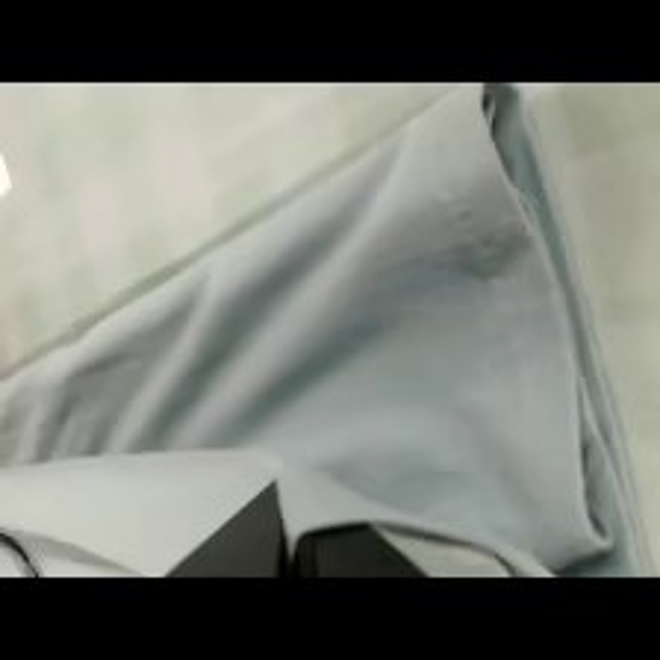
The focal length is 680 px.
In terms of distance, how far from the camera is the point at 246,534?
0.492 ft

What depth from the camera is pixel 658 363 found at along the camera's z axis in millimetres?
200

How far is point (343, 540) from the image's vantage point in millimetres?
148

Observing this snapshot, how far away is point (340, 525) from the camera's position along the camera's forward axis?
0.160m

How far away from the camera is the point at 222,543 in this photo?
0.146 meters

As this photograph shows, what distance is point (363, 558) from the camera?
13.8cm
